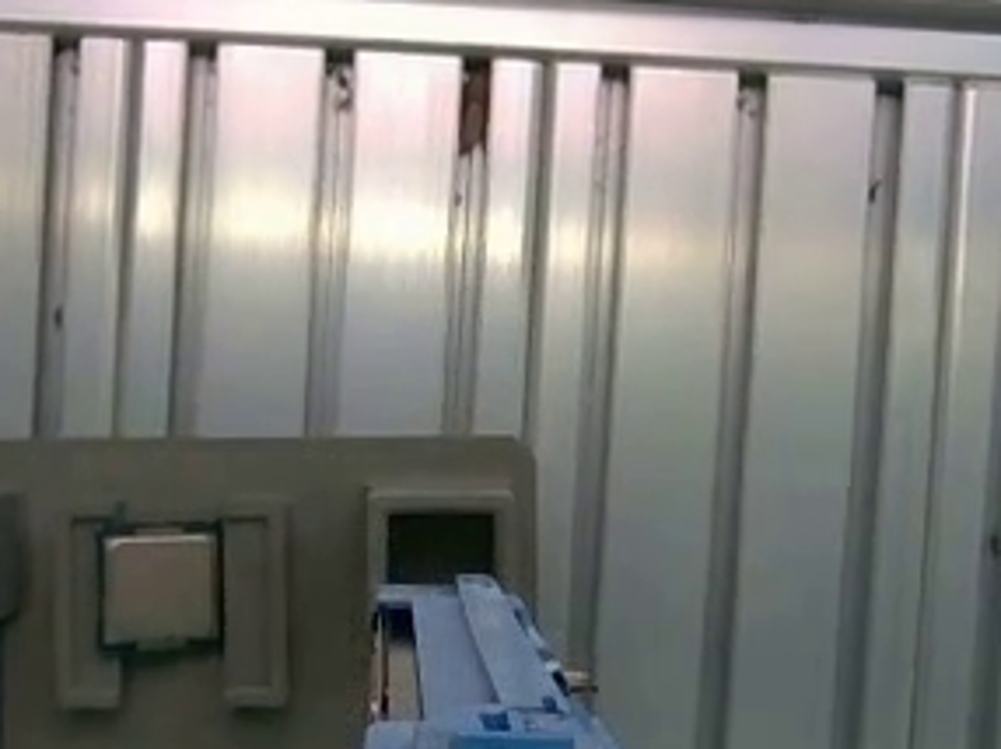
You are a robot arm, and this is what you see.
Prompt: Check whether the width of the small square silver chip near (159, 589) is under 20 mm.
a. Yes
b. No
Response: b. No

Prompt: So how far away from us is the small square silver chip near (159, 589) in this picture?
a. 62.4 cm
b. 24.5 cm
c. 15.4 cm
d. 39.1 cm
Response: d. 39.1 cm

